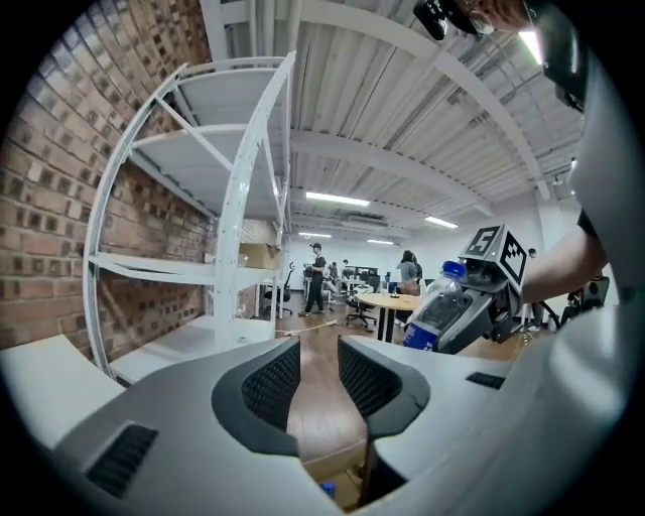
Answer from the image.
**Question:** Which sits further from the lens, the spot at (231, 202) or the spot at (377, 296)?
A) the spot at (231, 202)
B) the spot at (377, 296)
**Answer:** B) the spot at (377, 296)

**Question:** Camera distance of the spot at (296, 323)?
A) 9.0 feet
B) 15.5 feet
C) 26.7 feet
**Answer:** A) 9.0 feet

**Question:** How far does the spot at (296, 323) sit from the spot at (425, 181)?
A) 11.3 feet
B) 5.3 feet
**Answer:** A) 11.3 feet

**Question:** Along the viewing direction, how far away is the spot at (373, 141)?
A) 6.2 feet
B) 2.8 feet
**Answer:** A) 6.2 feet

